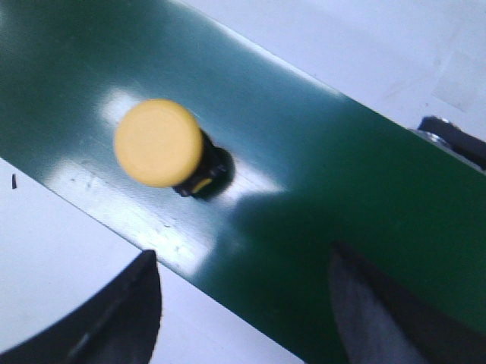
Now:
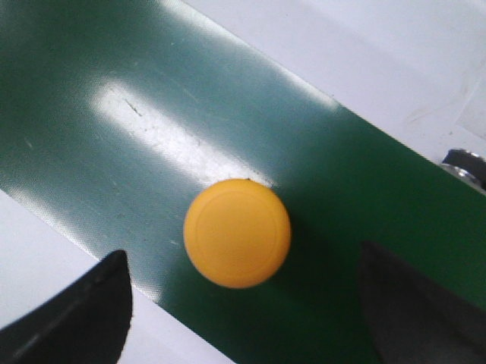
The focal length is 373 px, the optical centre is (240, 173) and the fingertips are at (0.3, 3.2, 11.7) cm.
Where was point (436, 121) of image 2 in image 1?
[413, 94]
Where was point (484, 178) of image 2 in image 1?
[454, 142]
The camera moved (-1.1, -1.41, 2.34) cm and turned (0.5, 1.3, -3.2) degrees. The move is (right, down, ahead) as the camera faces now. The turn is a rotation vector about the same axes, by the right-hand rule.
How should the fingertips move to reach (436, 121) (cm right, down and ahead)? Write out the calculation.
Same point in image 1: (413, 94)
Lens distortion: small
Without the rotation = (413, 94) rotated by (-0.5, -1.3, 3.2) degrees = (407, 108)
Parallax in x = 407 − 436 = -29 px
Pixels from centre = 407 − 240 = 167 px
Depth = (focal length × move right − pixels from centre × move ahead) ÷ parallax = (373 × (-1.1) − 167 × 2.34) ÷ (-29) = (-410.3 − 390.78) ÷ (-29) = -801.08 ÷ (-29) = 27.6 cm
Right of the camera ≈ 14.3 cm
Down from the camera ≈ -3.8 cm
Offset = (right, down, depth) − fingertips = (14.3, -3.8, 27.6) − (0.3, 3.2, 11.7) = (14.0, -7.0, 15.9) cm
Between the fingers? no
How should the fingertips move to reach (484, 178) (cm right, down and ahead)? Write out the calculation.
Same point in image 1: (454, 142)
Lens distortion: small
Without the rotation = (454, 142) rotated by (-0.5, -1.3, 3.2) degrees = (444, 157)
Parallax in x = 444 − 484 = -40 px
Pixels from centre = 444 − 240 = 204 px
Depth = (focal length × move right − pixels from centre × move ahead) ÷ parallax = (373 × (-1.1) − 204 × 2.34) ÷ (-40) = (-410.3 − 477.36) ÷ (-40) = -887.66 ÷ (-40) = 22.2 cm
Right of the camera = (x − centre x) × depth ÷ focal length = (484 − 240) × 22.2 ÷ 373 = 14.5 cm
Down from the camera = (y − centre y) × depth ÷ focal length = (178 − 173) × 22.2 ÷ 373 = 0.3 cm
Offset = (right, down, depth) − fingertips = (14.5, 0.3, 22.2) − (0.3, 3.2, 11.7) = (14.2, -2.9, 10.5) cm
Between the fingers? no
